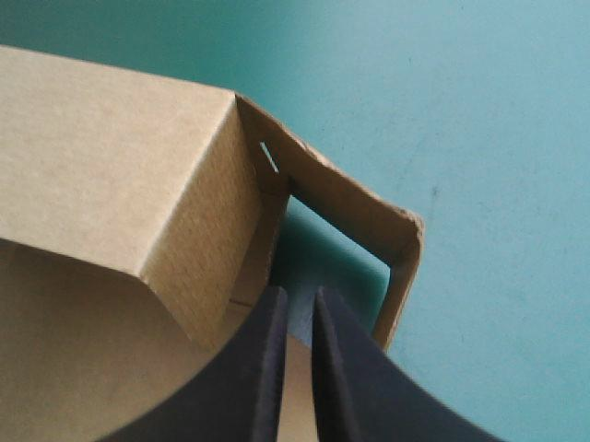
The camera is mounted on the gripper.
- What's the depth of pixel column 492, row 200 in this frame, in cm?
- 39.6 centimetres.
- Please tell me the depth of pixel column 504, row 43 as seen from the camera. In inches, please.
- 18.1 inches.
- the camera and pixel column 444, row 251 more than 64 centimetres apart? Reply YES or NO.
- NO.
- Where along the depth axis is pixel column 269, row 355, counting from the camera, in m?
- 0.084 metres.
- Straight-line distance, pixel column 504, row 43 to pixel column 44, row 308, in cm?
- 47.7 centimetres.
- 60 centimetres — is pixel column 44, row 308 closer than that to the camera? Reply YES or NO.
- YES.
